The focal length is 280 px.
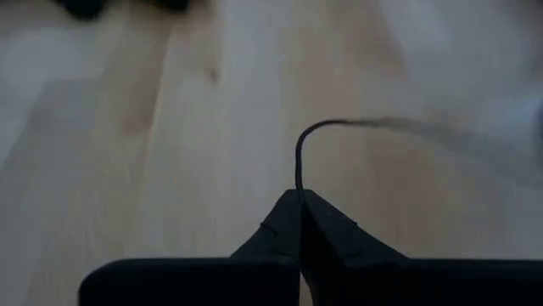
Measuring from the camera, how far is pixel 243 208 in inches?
5.61

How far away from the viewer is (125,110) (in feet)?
0.590

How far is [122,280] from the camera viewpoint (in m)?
0.035

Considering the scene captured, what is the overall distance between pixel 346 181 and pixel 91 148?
15.2 cm

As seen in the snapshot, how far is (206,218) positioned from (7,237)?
0.337 feet

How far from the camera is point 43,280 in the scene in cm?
12.8

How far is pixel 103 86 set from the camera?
0.191 m

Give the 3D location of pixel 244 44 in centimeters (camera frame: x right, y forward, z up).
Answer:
(-2.2, 20.7, 8.2)

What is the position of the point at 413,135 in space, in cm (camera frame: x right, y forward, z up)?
(8.1, 15.9, 1.1)

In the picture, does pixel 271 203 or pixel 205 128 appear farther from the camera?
pixel 205 128

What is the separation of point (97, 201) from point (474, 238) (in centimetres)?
19.2

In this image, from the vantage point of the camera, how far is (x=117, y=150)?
164 millimetres

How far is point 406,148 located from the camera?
15.5 cm

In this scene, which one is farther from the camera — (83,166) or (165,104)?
(165,104)

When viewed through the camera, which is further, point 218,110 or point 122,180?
point 218,110

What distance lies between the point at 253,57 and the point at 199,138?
0.247 feet

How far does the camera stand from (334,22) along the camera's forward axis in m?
0.216
